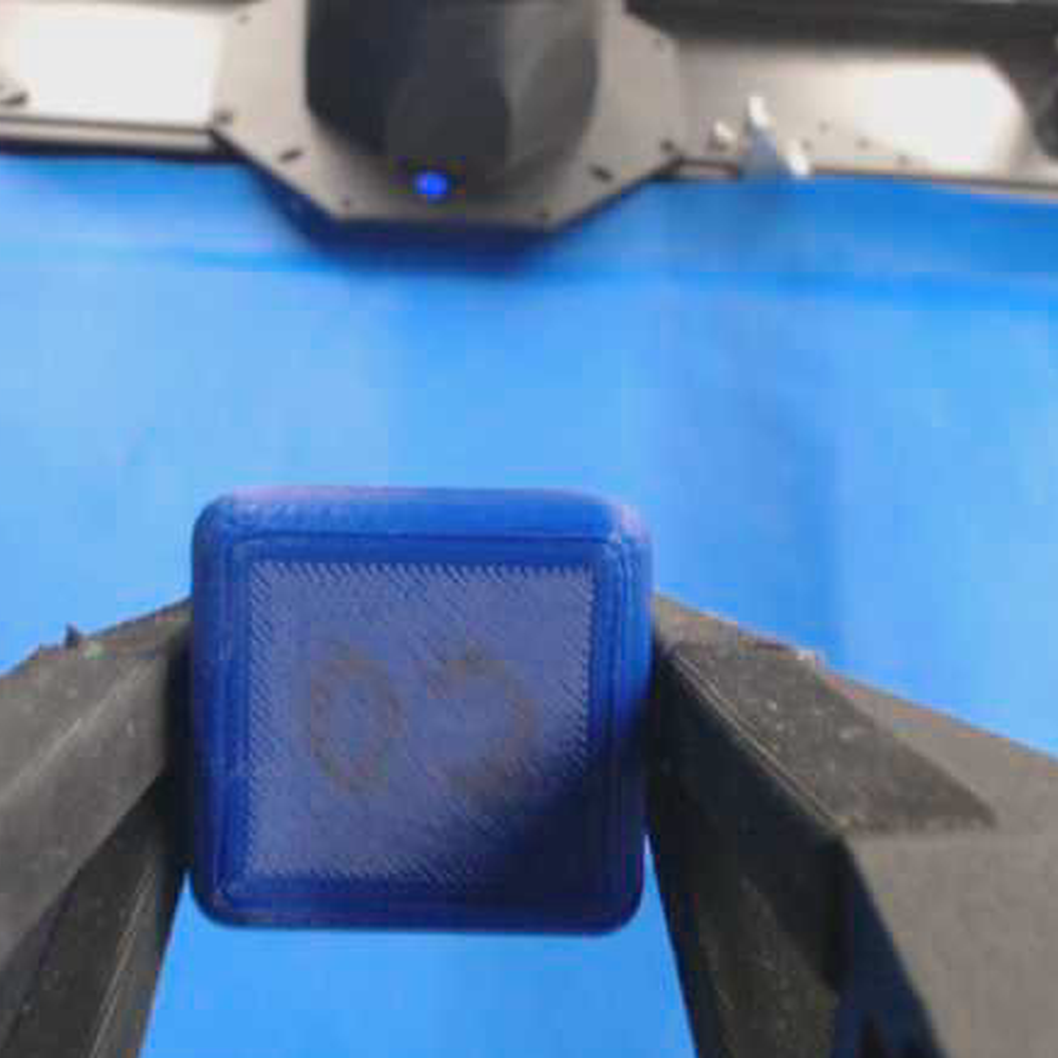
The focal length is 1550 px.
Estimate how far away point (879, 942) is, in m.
0.092
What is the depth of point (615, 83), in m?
0.664
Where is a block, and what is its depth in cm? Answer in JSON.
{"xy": [421, 709], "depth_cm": 14.1}
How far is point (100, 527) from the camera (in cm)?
52.5
